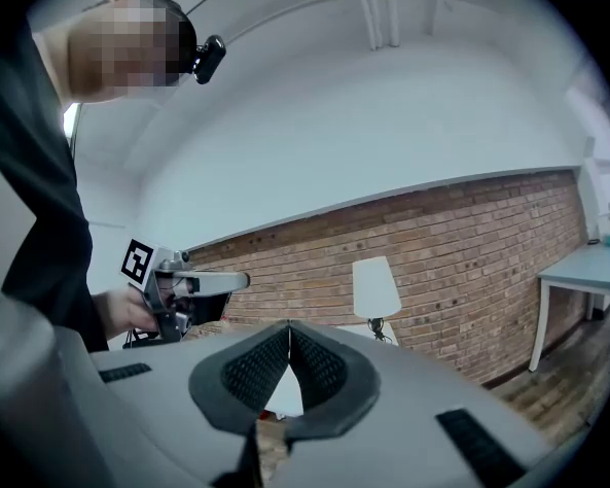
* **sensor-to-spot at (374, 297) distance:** 17.1 inches.
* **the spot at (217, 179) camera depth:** 42.8 inches.
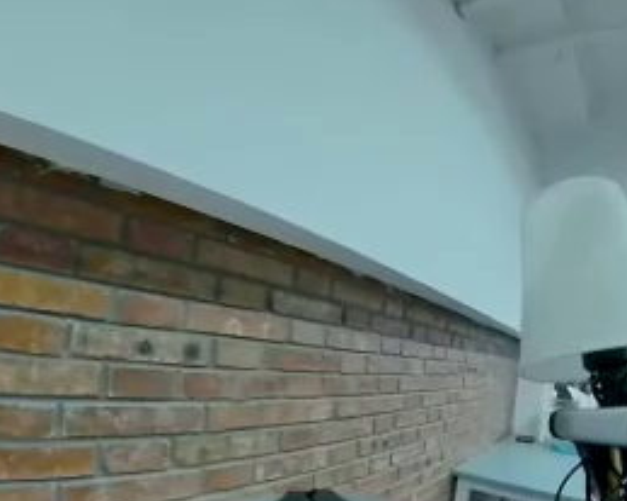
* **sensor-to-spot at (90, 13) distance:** 15.4 inches.
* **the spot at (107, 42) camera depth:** 16.0 inches.
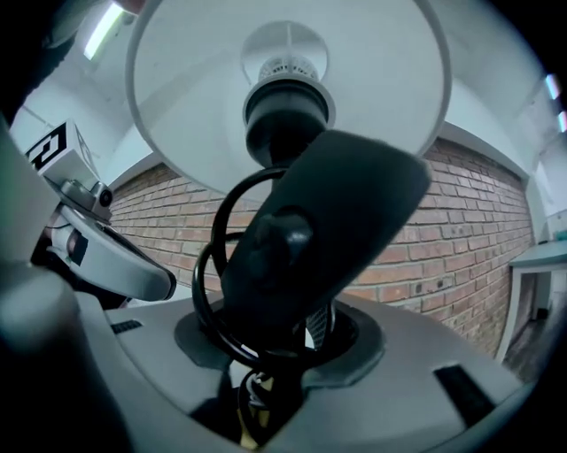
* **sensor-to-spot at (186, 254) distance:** 19.0 inches.
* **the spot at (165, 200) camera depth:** 23.6 inches.
